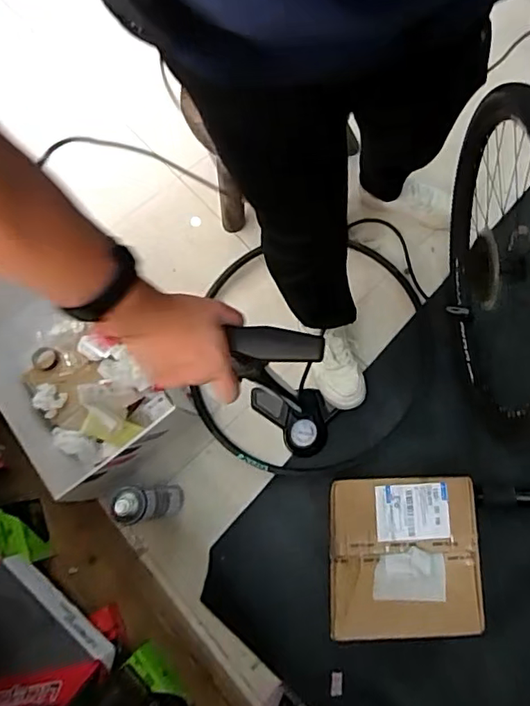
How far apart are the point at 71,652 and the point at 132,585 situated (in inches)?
6.87

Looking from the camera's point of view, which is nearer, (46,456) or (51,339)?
(46,456)

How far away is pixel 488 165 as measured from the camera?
0.90 meters

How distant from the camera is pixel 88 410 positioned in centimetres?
130.0

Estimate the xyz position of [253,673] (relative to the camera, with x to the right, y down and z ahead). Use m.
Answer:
(0.003, 0.620, 1.182)

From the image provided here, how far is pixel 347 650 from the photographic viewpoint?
3.797ft

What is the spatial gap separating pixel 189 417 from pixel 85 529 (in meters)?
0.28

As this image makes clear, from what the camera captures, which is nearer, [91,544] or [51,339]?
[91,544]

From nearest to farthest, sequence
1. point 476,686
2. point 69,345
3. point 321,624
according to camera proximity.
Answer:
point 476,686
point 321,624
point 69,345

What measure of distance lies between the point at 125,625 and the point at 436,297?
2.981 ft

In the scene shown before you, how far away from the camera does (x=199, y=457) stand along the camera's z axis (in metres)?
1.27

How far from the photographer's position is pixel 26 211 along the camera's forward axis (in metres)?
0.35

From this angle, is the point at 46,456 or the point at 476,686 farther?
the point at 46,456

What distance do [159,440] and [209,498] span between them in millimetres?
173

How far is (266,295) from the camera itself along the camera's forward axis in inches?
55.90

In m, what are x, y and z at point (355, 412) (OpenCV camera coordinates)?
(0.226, 0.130, 1.239)

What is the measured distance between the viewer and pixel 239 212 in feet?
4.32

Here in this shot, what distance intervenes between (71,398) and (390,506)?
743 millimetres

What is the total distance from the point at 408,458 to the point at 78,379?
30.12 inches

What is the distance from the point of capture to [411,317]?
1.25m

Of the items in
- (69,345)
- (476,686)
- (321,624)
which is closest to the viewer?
(476,686)

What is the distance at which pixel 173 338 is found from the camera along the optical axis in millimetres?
507

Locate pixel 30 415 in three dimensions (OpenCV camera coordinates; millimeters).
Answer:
(-470, 112, 1283)
